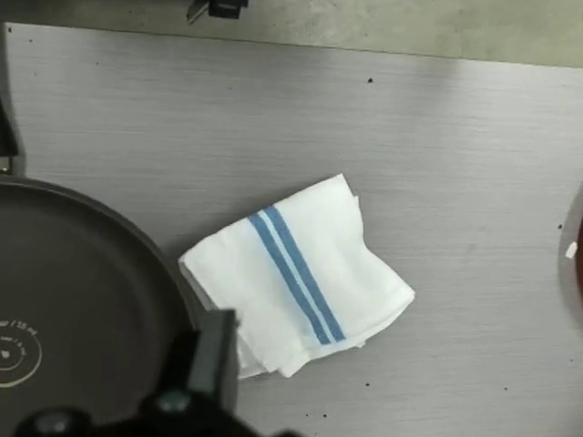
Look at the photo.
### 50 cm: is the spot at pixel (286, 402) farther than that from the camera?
yes

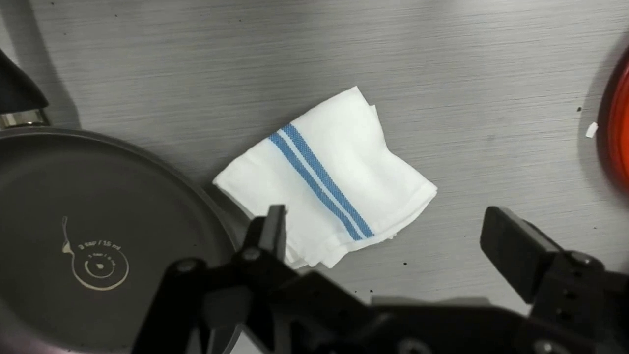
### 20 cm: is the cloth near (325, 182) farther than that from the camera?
yes

